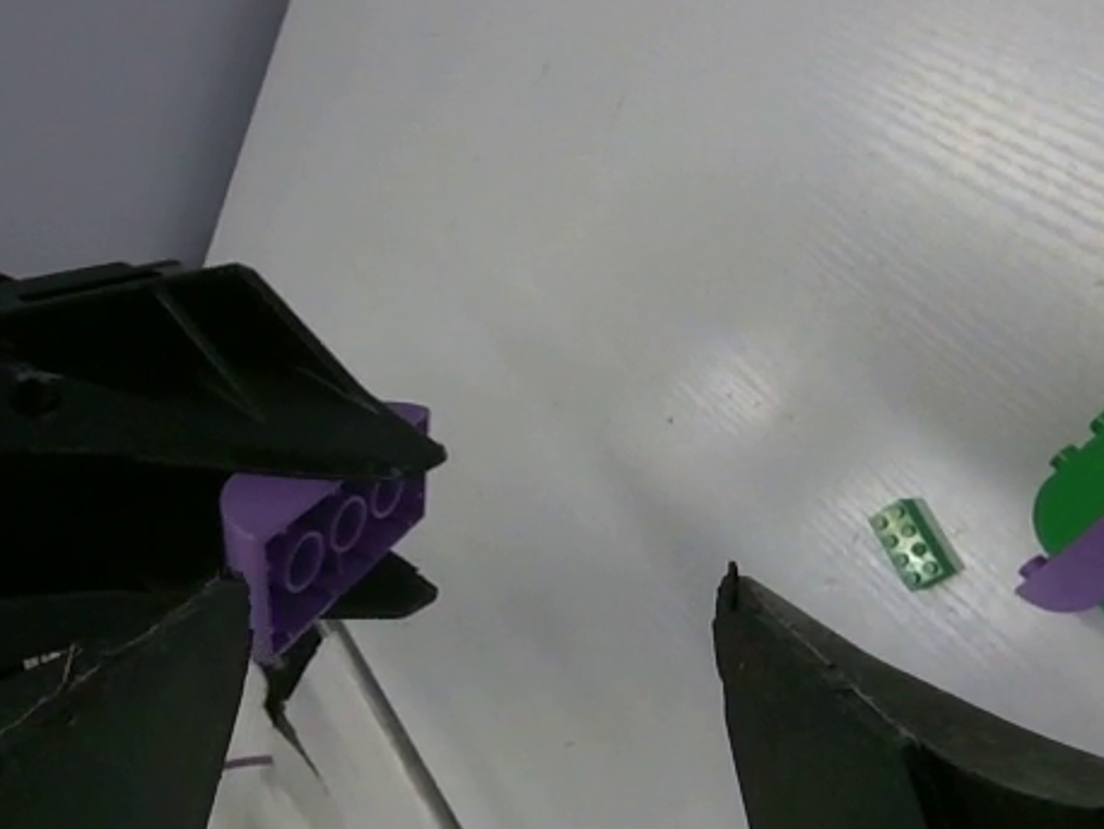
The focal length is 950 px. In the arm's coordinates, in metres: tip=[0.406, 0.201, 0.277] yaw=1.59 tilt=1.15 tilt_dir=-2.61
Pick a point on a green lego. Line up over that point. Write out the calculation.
Green lego: pixel (905, 526)
Going straight down, the gripper lands at: (1030, 554)
Error right in the image: about -0.050 m
Error up in the image: about 0.009 m
Image right, in the arm's axes = (cos(yaw), sin(yaw)) = (cos(1.59), sin(1.59)) = (-0.019, 1.000)
Image up, in the arm's axes = (-sin(yaw), cos(yaw)) = (-1.000, -0.019)
Move = error right * image right + error up * image up = -0.050 * (-0.019, 1.000) + 0.009 * (-1.000, -0.019) = (-0.008, -0.050) m
New position = tip + move = (0.406, 0.201) + (-0.008, -0.050) = (0.398, 0.151) m
Distance to move = sqrt((-0.008)^2 + (-0.050)^2) = 0.051 m
Lined up before the move (within 0.02 m)? 0.051 >= 0.02, so no
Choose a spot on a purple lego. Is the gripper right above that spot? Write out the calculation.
Purple lego: pixel (304, 538)
Going straight down, the gripper lands at: (1030, 554)
Error right in the image: about -0.051 m
Error up in the image: about 0.008 m
Image right, in the arm's axes = (cos(yaw), sin(yaw)) = (cos(1.59), sin(1.59)) = (-0.019, 1.000)
Image up, in the arm's axes = (-sin(yaw), cos(yaw)) = (-1.000, -0.019)
Move = error right * image right + error up * image up = -0.051 * (-0.019, 1.000) + 0.008 * (-1.000, -0.019) = (-0.007, -0.051) m
New position = tip + move = (0.406, 0.201) + (-0.007, -0.051) = (0.399, 0.150) m
Distance to move = sqrt((-0.007)^2 + (-0.051)^2) = 0.051 m
Lined up (within 0.02 m)? 0.051 >= 0.02, so no
